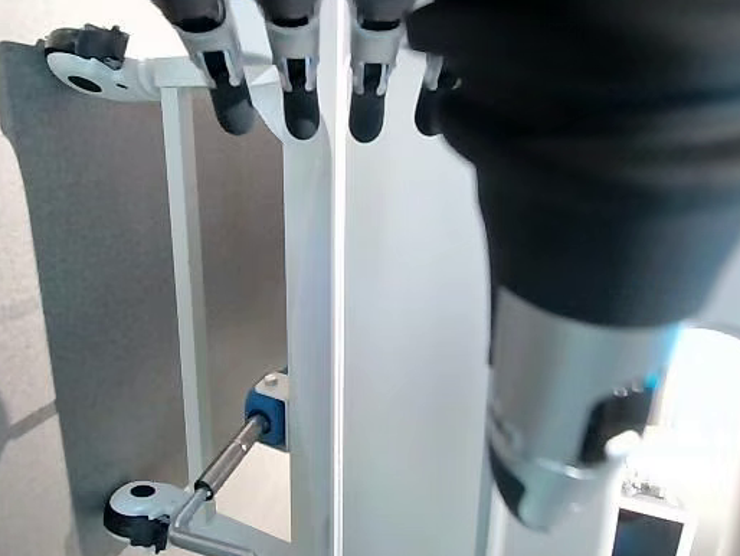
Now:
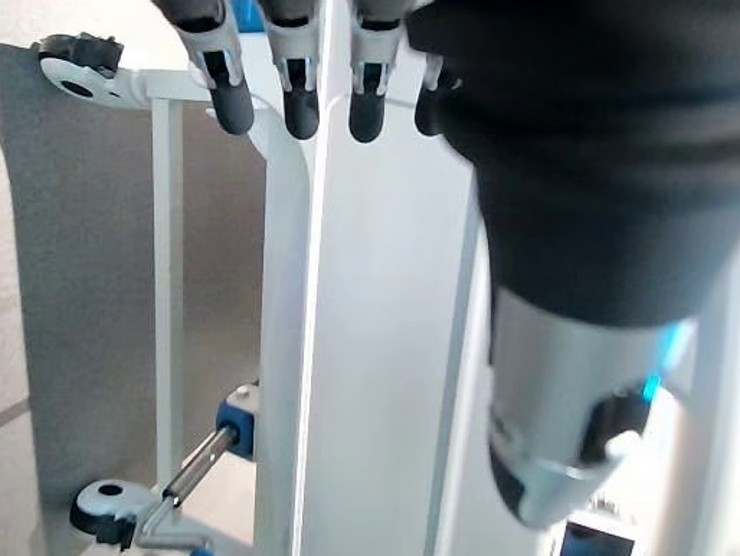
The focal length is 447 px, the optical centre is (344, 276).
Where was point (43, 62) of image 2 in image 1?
[50, 58]
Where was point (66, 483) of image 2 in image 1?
[98, 486]
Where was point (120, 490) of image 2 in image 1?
[152, 491]
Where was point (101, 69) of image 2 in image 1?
[107, 60]
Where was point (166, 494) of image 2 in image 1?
[198, 486]
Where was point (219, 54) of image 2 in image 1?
on the gripper
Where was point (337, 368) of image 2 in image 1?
[369, 347]
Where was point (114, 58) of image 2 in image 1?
[120, 48]
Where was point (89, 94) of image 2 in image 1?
[98, 88]
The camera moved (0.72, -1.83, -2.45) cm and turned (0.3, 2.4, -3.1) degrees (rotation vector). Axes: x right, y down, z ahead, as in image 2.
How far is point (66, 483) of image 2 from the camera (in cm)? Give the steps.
Match in image 1: (98, 486)
Lens distortion: small
With the camera's turn undone = (98, 486) rotated by (-0.3, -2.4, 3.1) degrees = (61, 480)
Shift in x = 61 - 66 = -5 px, too small to triangulate
Depth ~ 76.1 cm
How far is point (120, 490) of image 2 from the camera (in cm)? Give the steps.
Match in image 1: (152, 491)
Lens distortion: small
With the camera's turn undone = (152, 491) rotated by (-0.3, -2.4, 3.1) degrees = (117, 487)
Shift in x = 117 - 120 = -3 px, too small to triangulate
Depth ~ 75.8 cm
